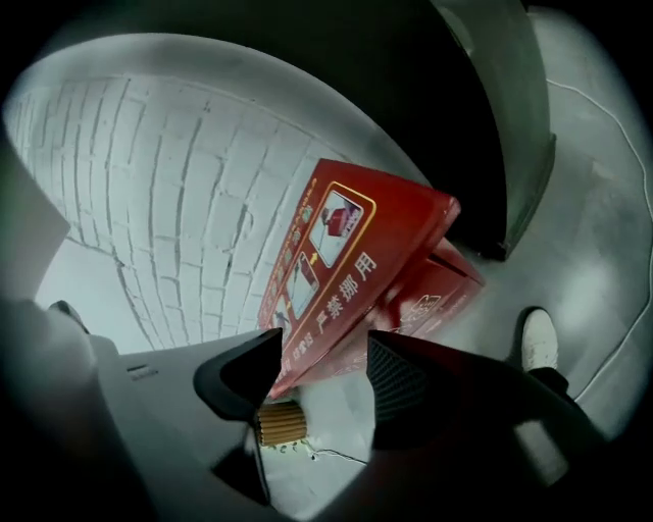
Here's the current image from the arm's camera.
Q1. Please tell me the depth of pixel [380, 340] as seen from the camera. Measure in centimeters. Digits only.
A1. 7.3

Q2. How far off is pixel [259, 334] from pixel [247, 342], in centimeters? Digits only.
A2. 1.0

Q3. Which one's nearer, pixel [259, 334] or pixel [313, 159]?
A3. pixel [259, 334]

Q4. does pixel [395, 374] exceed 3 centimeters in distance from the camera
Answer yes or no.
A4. Yes

